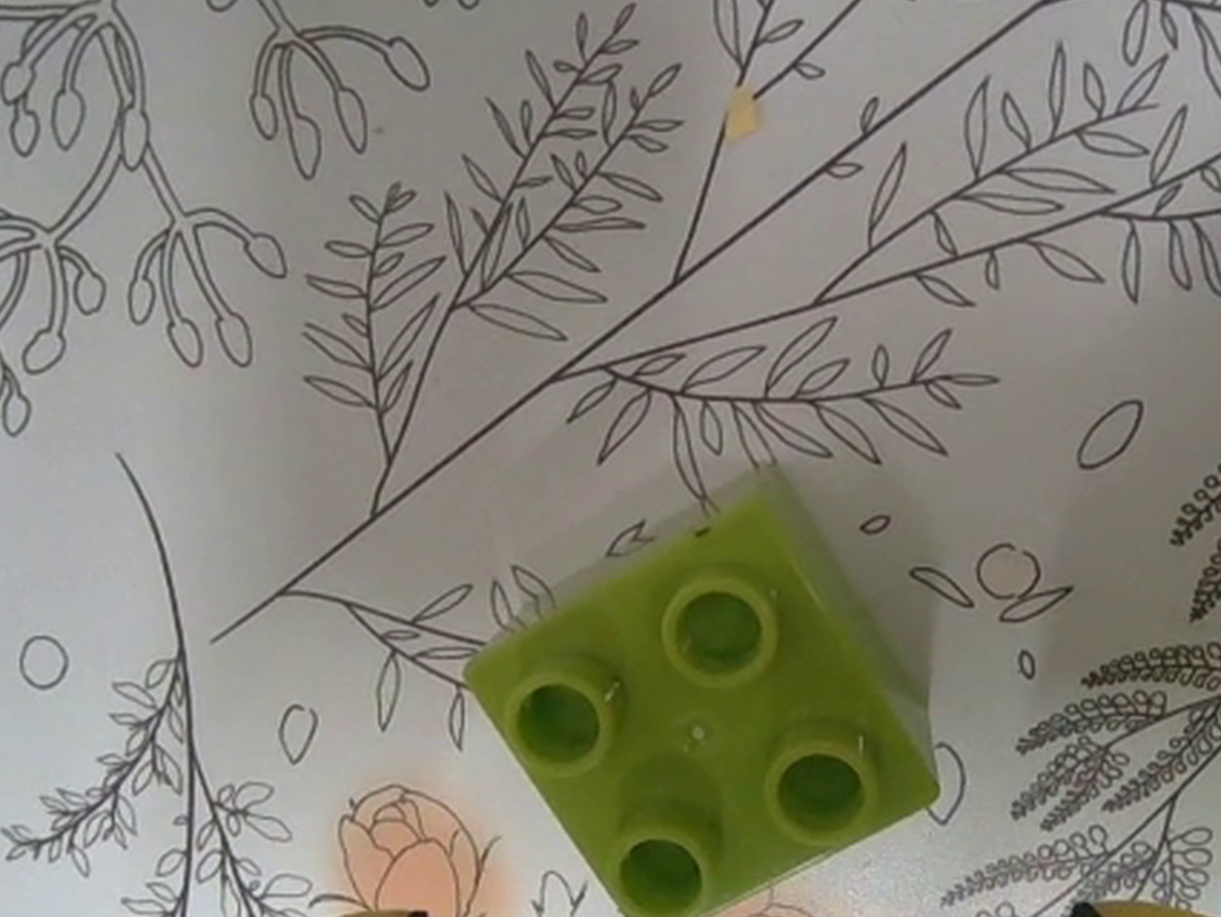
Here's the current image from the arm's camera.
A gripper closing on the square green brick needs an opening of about 3.3 centimetres.
